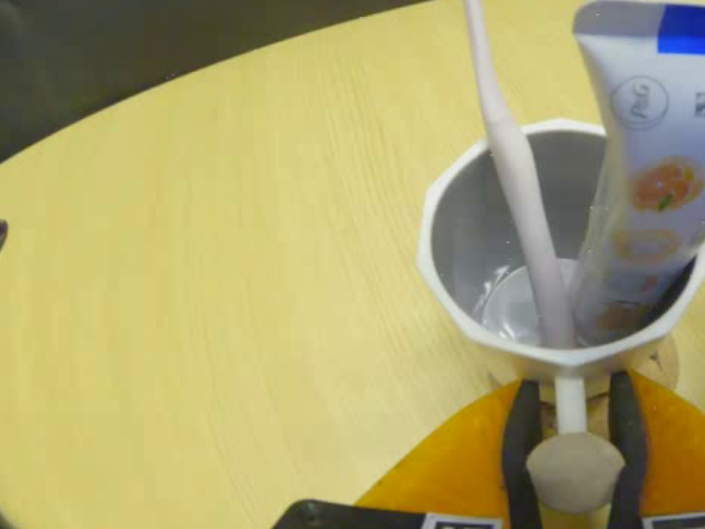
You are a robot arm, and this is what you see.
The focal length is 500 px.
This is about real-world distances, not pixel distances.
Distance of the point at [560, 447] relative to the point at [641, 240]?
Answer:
About 5.5 centimeters, straight-line.
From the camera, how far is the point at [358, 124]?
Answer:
Around 37.3 centimeters.
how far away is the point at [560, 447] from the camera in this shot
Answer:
About 9.3 centimeters from the camera.
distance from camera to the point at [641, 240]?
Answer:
8.8 centimeters.
